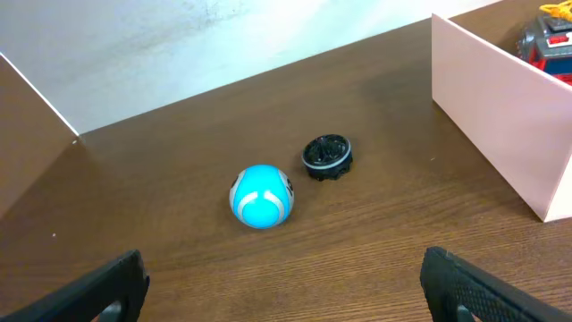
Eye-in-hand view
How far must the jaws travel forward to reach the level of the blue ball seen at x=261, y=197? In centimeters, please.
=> 14.0cm
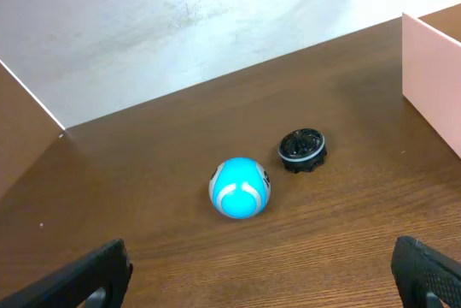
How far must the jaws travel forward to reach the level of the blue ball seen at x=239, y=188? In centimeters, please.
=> 14.0cm
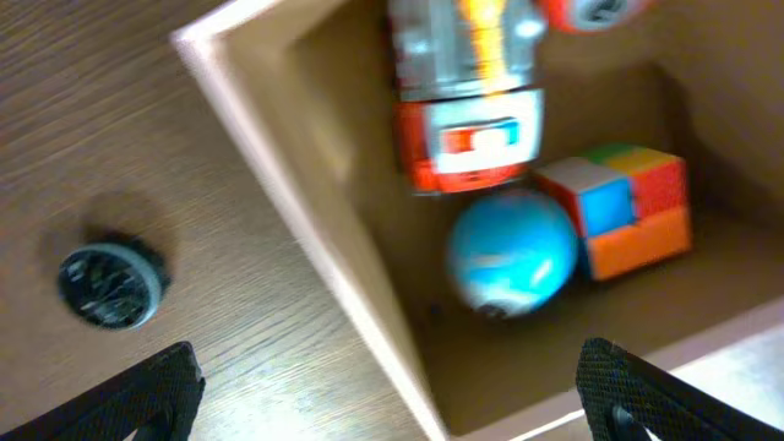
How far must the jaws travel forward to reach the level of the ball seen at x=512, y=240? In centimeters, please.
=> 9.2cm
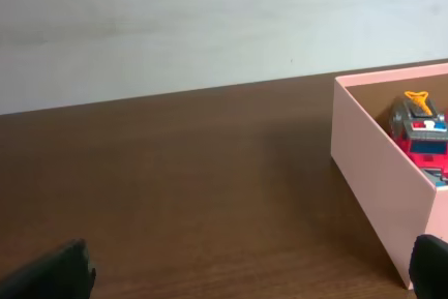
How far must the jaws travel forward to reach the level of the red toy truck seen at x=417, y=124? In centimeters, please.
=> 22.9cm
